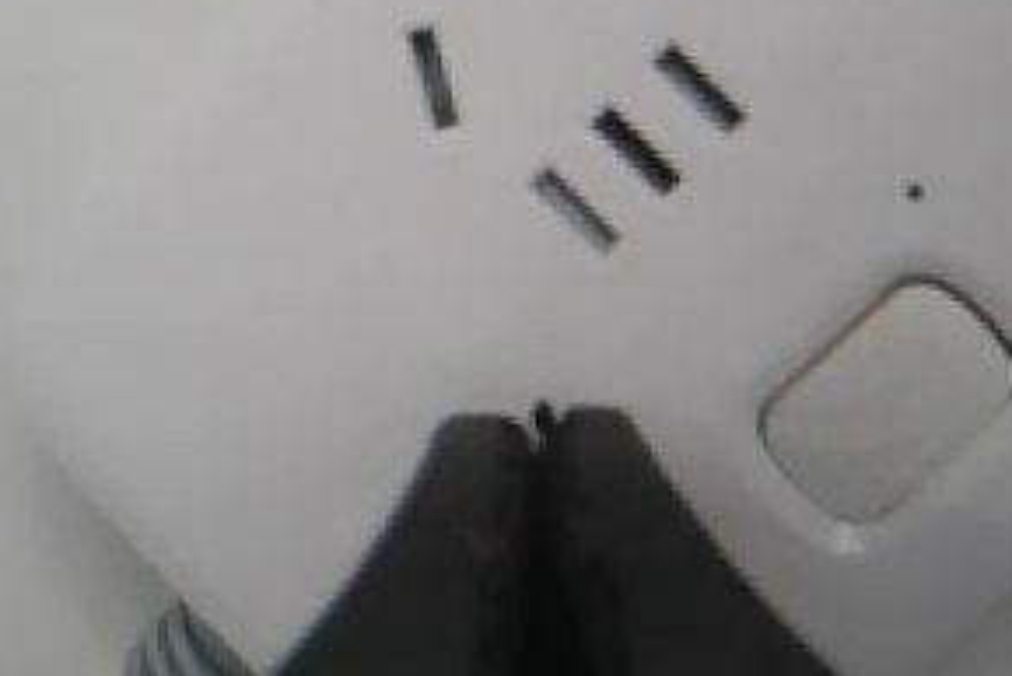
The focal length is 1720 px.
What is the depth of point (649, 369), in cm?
11.8
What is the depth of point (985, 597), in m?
0.118
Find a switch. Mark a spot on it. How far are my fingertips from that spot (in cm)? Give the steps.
Where the fingertips would meet: pixel (546, 612), depth ~ 12.0 cm
Switch: pixel (922, 373), depth ~ 11.6 cm
Ahead = object depth - fingertip depth = 11.6 - 12.0 = -0.4 cm
Right of the fingertips ~ 2.5 cm
Down from the fingertips ~ -1.7 cm
Total distance = sqrt(ahead**2 + right**2 + down**2) = sqrt((-0.4)**2 + 2.5**2 + (-1.7)**2) = 3.0 cm
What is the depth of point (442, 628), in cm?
8.6
